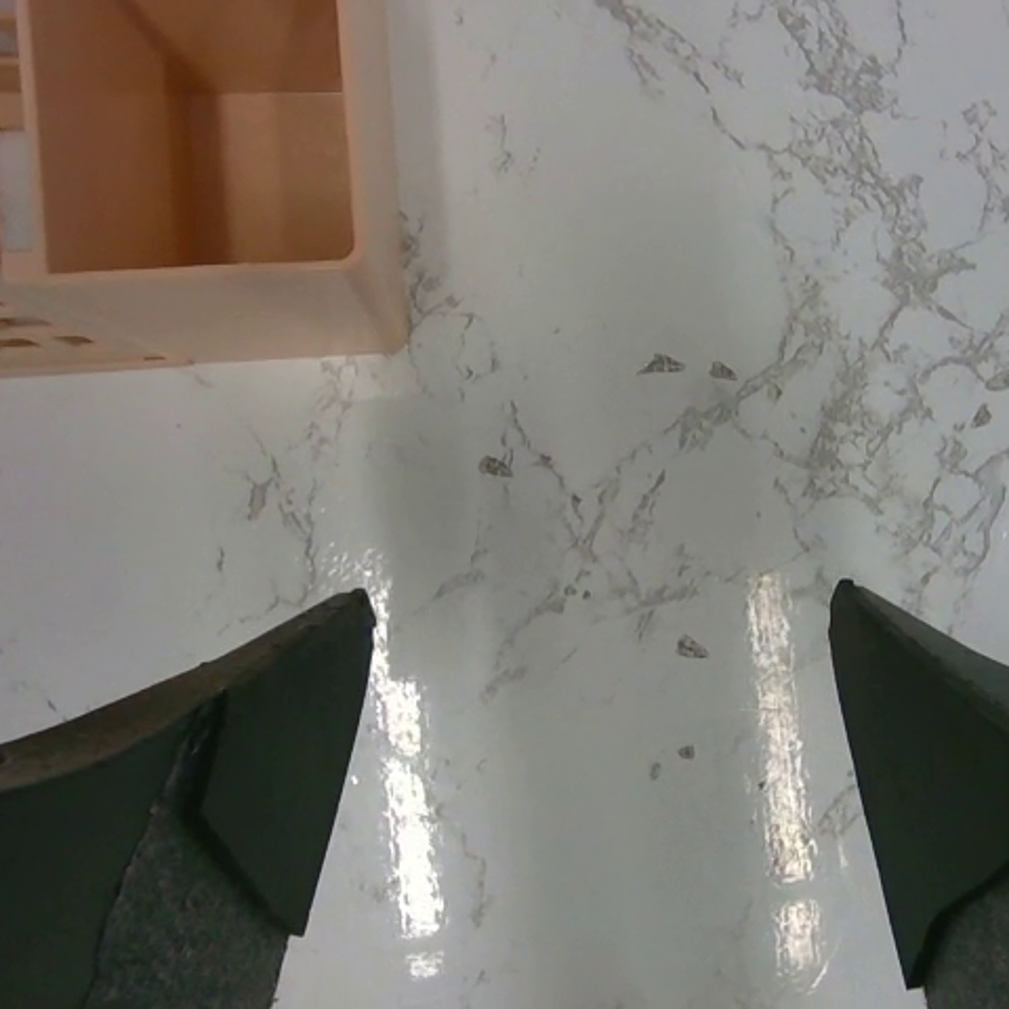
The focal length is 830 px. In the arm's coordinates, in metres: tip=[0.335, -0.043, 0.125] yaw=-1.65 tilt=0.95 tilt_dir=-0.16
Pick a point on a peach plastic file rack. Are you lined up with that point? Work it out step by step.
Peach plastic file rack: at (213, 221)
Going straight down, the gripper lands at: (562, 590)
Offset right in the picture ≈ -0.106 m
Offset up in the picture ≈ 0.112 m
Picture right, in the arm's axes = (cos(yaw), sin(yaw)) = (cos(-1.65), sin(-1.65)) = (-0.079, -0.997)
Picture up, in the arm's axes = (-sin(yaw), cos(yaw)) = (0.997, -0.079)
Move = offset right × picture right + offset up × picture up = -0.106 × (-0.079, -0.997) + 0.112 × (0.997, -0.079) = (0.120, 0.097) m
Target = tip + move = (0.335, -0.043) + (0.120, 0.097) = (0.455, 0.054) m
Distance to move = √(0.120² + 0.097²) = 0.154 m
Lined up (within 0.02 m)? 0.154 ≥ 0.02, so no
